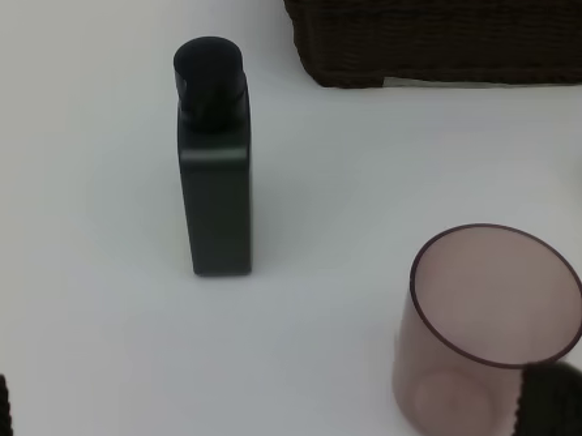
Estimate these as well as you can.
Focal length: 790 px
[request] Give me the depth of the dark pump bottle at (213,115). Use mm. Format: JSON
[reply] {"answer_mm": 348}
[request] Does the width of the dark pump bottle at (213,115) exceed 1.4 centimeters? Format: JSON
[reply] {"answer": true}
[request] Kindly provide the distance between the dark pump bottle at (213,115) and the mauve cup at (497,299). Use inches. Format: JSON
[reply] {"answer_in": 5.9}
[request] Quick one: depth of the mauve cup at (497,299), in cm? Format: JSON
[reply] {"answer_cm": 35.0}
